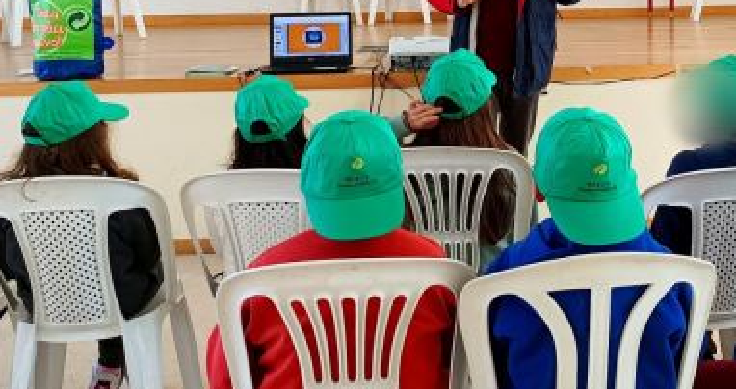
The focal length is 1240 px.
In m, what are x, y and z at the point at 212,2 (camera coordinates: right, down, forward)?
(-1.12, -1.38, 9.00)

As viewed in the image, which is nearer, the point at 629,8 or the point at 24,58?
the point at 24,58

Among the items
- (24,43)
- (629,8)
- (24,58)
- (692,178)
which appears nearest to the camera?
(692,178)

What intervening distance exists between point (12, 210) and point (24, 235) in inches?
2.4

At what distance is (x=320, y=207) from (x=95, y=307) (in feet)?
3.18

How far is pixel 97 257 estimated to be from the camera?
261 cm

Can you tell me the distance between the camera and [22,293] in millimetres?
2737

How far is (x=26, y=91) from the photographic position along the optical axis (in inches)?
191

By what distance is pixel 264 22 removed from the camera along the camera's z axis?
895 cm

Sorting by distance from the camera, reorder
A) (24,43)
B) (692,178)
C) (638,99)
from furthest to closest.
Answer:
(24,43), (638,99), (692,178)

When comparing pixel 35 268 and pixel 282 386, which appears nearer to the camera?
pixel 282 386

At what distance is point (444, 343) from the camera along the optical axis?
1875 mm

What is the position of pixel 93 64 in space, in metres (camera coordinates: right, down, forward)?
(-1.10, -0.52, 5.06)

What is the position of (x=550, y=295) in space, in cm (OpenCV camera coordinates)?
(25, 14, 171)

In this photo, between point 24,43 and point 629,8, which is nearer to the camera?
point 24,43

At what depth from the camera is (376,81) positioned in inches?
186

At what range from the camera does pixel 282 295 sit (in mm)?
1756

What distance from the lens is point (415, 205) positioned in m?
2.77

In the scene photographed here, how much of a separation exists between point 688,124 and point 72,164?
1400mm

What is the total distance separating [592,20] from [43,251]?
699 centimetres

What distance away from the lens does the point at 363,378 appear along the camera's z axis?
1.85 metres

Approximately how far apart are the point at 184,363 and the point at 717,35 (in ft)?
16.2

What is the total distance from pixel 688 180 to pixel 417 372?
856 millimetres
